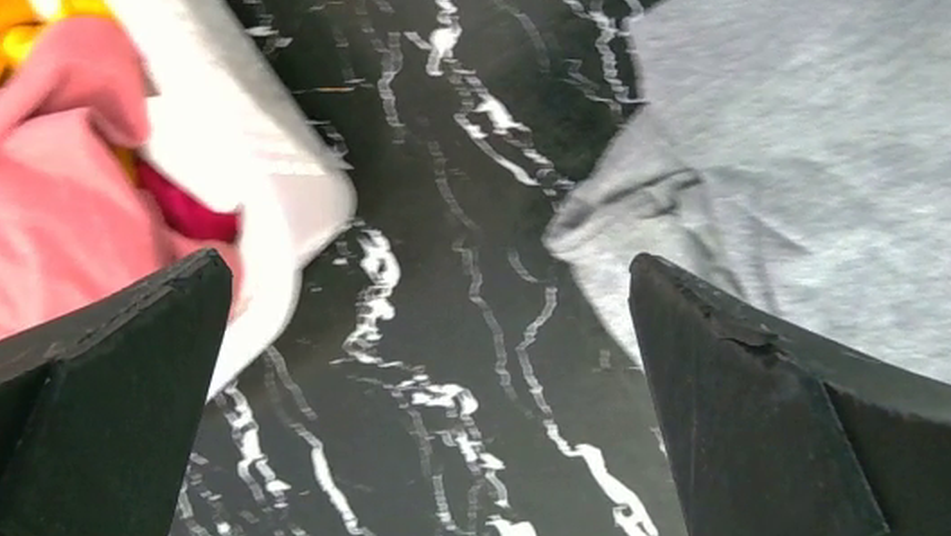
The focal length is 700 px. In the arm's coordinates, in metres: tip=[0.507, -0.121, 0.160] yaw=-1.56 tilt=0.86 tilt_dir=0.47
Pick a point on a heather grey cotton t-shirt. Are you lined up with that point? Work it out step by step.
Heather grey cotton t-shirt: pixel (813, 159)
Spot straight below the gripper: (593, 195)
Offset right in the image ≈ 0.073 m
Offset up in the image ≈ 0.020 m
Image right, in the arm's axes = (cos(yaw), sin(yaw)) = (cos(-1.56), sin(-1.56)) = (0.011, -1.000)
Image up, in the arm's axes = (-sin(yaw), cos(yaw)) = (1.000, 0.011)
Move = offset right * image right + offset up * image up = 0.073 * (0.011, -1.000) + 0.020 * (1.000, 0.011) = (0.021, -0.073) m
Target = tip + move = (0.507, -0.121) + (0.021, -0.073) = (0.528, -0.194) m
Length of the move = sqrt(0.021^2 + (-0.073)^2) = 0.076 m
Lined up (within 0.02 m)? 0.076 >= 0.02, so no
